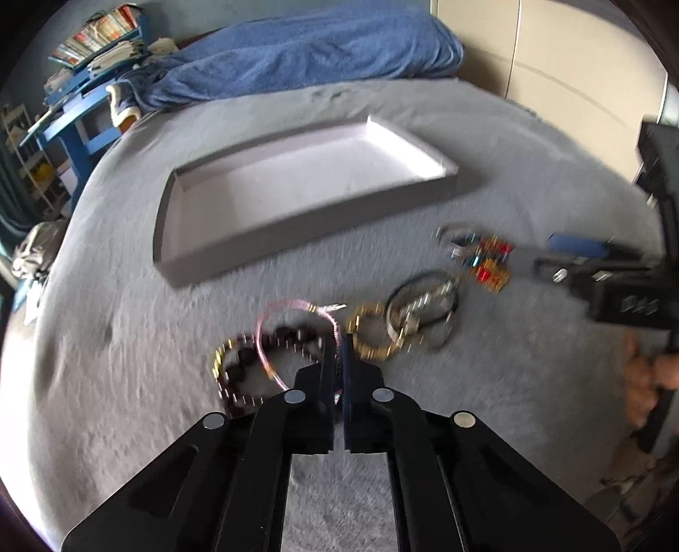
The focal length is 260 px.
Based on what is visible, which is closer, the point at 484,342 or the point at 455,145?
the point at 484,342

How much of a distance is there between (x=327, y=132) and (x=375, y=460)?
377 mm

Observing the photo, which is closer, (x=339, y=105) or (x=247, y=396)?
(x=247, y=396)

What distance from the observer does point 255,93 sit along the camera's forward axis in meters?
0.70

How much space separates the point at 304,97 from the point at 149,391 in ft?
2.24

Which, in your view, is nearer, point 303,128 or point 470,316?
point 470,316

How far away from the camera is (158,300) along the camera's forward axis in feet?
0.63

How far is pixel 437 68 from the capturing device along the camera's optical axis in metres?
0.72

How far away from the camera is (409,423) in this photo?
6.4 centimetres

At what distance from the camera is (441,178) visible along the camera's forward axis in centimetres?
22.5

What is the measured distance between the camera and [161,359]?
0.16m

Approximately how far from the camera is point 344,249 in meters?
0.22

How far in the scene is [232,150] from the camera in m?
0.29

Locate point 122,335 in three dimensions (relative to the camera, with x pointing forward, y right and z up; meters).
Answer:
(0.171, -0.195, -0.049)

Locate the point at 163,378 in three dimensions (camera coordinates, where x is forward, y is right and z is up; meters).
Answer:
(0.151, -0.130, -0.072)

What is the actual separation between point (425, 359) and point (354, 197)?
0.13 m

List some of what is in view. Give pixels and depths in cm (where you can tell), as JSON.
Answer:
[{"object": "blue duvet", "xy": [306, 46]}, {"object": "empty grey tray", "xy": [306, 221], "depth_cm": 19.9}]

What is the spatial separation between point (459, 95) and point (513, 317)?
2.601 feet
